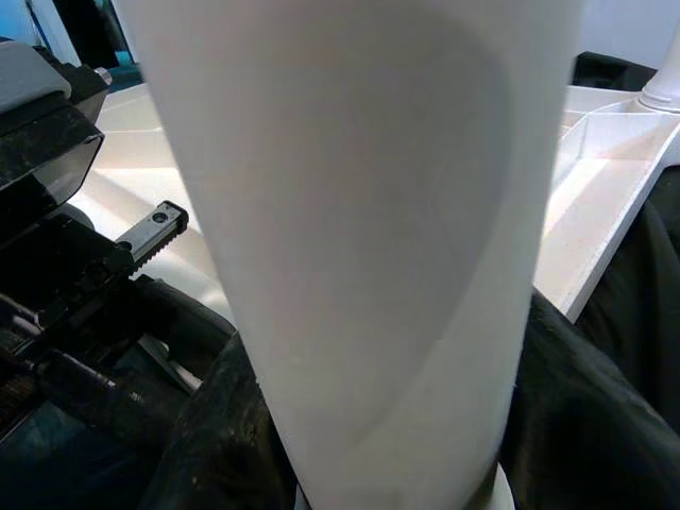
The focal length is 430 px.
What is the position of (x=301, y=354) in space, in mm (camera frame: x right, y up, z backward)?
(-5, -13, -52)

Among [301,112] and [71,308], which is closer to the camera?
[301,112]

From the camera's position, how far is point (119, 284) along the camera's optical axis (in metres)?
0.12

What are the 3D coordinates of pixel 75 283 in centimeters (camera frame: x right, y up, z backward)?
(-6.5, -0.9, -10.6)

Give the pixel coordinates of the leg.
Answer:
(361, 233)

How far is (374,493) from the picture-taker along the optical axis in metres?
0.06

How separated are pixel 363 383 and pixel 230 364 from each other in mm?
25

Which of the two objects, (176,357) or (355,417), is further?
(176,357)

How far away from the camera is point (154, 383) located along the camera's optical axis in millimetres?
112

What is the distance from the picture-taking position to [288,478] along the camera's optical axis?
0.06 metres

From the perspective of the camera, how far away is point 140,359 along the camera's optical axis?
0.447 feet

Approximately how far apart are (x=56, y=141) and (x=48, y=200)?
2.7cm

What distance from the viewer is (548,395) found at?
2.29 inches

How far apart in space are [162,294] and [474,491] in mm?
105

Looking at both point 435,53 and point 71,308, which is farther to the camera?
point 71,308

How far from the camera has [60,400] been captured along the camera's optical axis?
0.10 meters

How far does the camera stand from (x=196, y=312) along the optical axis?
0.436ft
